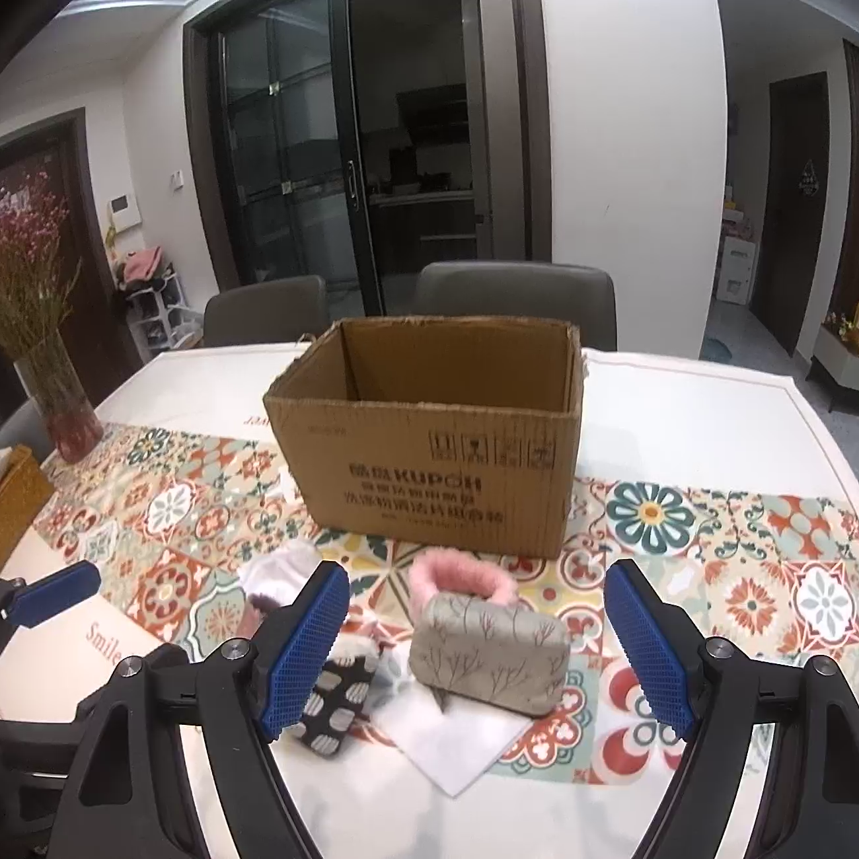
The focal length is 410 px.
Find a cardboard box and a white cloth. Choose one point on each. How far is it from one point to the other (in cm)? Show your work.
Cardboard box: at (438, 431), depth ≈ 25.8 cm
White cloth: at (456, 744), depth ≈ 22.0 cm
Offset across the image ≈ 20.6 cm
Depth offset = 25.8 - 22.0 = 3.8 cm
Straight-line distance = sqrt(offset across the image^2 + depth offset^2) = sqrt(20.6^2 + 3.8^2) = 20.9 cm
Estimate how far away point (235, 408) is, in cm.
56.5
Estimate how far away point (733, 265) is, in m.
2.653
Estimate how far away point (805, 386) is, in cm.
185.2
